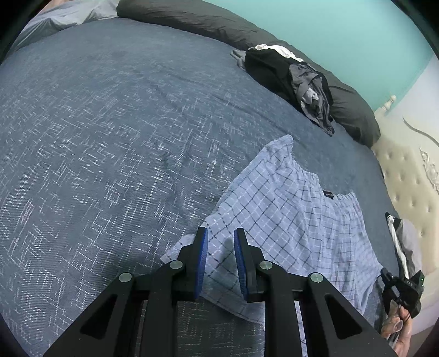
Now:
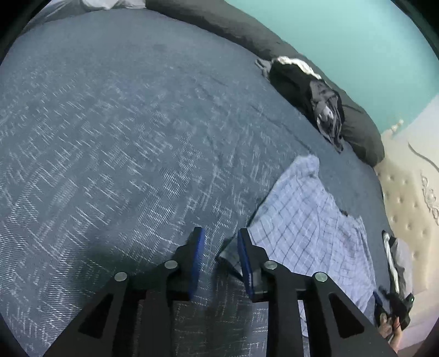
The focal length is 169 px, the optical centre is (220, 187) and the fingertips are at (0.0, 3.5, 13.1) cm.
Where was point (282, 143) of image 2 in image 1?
[252, 131]
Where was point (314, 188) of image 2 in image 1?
[289, 172]
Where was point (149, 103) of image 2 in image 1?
[97, 115]
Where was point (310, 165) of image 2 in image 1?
[283, 147]
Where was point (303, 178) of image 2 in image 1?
[274, 163]
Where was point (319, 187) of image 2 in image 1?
[295, 170]
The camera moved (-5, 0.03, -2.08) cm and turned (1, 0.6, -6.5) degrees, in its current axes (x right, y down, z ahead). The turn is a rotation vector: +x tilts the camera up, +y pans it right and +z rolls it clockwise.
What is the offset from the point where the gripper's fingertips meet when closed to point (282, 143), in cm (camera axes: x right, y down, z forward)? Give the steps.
In image 1: (252, 131)
Lens distortion: too large to triangulate
Depth by eye ≈ 26.8 cm
Right of the camera ≈ 10.5 cm
Down from the camera ≈ -7.5 cm
From the fingertips = (right, down, depth) - fingertips = (10.5, -7.5, 26.8) - (0.0, 3.5, 13.1) = (10.5, -11.0, 13.7) cm
Would the fingertips close on that exact spot? no
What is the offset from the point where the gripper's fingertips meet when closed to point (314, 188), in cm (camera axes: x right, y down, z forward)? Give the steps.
In image 1: (289, 172)
Lens distortion: too large to triangulate
Depth by eye ≈ 23.6 cm
Right of the camera ≈ 14.6 cm
Down from the camera ≈ 0.2 cm
From the fingertips = (right, down, depth) - fingertips = (14.6, 0.2, 23.6) - (0.0, 3.5, 13.1) = (14.6, -3.3, 10.5) cm
Would the fingertips close on that exact spot? no
